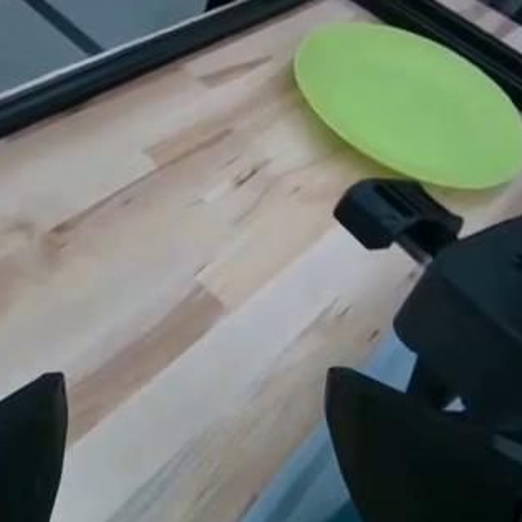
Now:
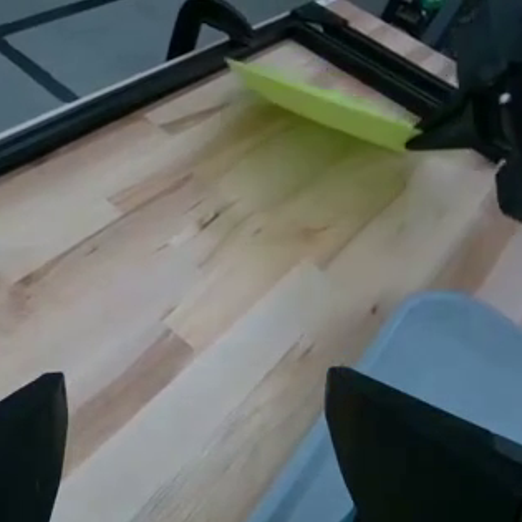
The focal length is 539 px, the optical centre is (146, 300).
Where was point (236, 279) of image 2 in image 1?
[271, 237]
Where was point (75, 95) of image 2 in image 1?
[101, 47]
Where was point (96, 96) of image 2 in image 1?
[132, 46]
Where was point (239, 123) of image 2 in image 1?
[281, 77]
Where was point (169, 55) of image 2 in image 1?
[209, 5]
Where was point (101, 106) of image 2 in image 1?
[139, 56]
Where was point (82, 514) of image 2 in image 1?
[109, 462]
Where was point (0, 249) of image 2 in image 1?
[34, 196]
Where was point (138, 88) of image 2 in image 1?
[177, 37]
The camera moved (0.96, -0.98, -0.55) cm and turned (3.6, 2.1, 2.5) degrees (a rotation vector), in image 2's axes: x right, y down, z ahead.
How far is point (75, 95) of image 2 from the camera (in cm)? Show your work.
In image 1: (101, 47)
Lens distortion: small
Without the rotation = (101, 47) rotated by (-3.6, -2.1, -2.5) degrees = (72, 89)
Parallax in y = 89 - 95 = -6 px, too small to triangulate
Depth ≈ 213.5 cm
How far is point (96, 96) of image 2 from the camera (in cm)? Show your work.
In image 1: (132, 46)
Lens distortion: small
Without the rotation = (132, 46) rotated by (-3.6, -2.1, -2.5) degrees = (103, 87)
Parallax in y = 87 - 96 = -9 px, too small to triangulate
Depth ≈ 54.9 cm
